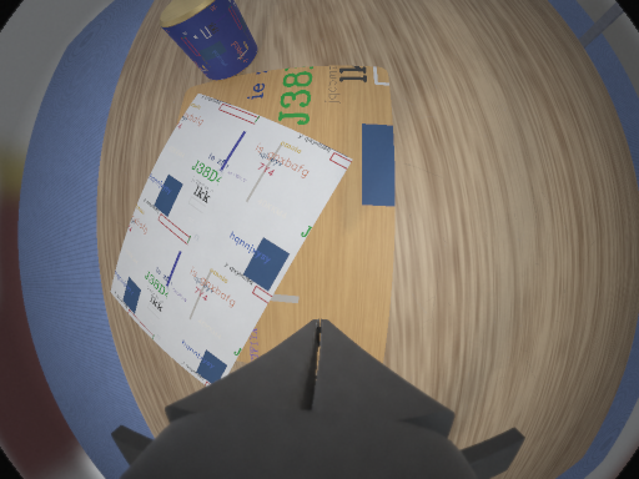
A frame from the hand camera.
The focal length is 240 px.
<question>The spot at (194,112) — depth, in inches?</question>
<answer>8.9 in.</answer>
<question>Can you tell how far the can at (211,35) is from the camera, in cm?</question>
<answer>14.8 cm.</answer>
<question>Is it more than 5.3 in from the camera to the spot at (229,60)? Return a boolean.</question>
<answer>True</answer>
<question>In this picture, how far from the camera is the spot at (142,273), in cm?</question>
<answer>23.2 cm.</answer>
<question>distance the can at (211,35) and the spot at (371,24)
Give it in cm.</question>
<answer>19.2 cm.</answer>
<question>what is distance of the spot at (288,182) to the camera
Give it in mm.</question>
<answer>212 mm.</answer>
